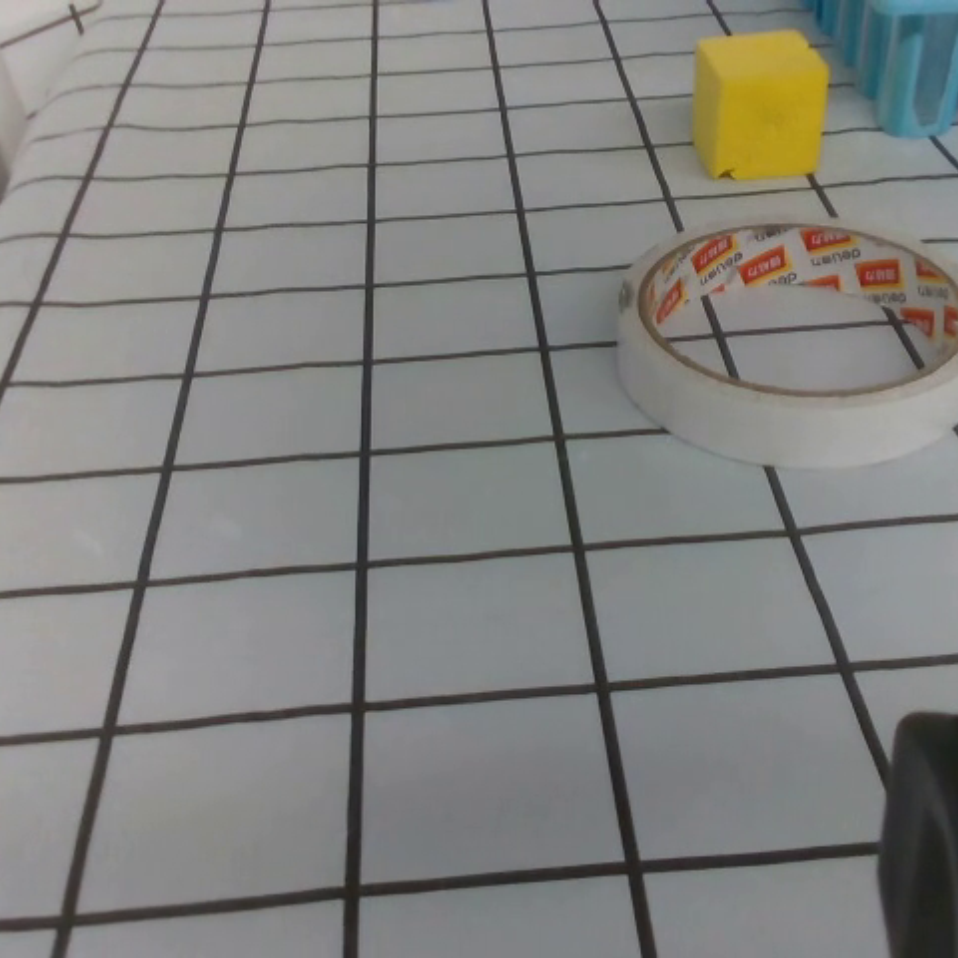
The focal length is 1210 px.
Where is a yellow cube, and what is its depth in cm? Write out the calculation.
Pixel: (759, 80)
Opposite edges: (695, 104), (825, 104)
Span in the image = 825 - 695 = 130 px
True span ≈ 4.4 cm
Depth = focal length * true span / span in the image = 1210 * 4.4 / 130 = 41.0 cm
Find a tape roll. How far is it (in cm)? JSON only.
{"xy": [731, 418], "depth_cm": 29.7}
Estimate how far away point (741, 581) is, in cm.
27.1
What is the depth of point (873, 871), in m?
0.215
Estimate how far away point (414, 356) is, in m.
0.346
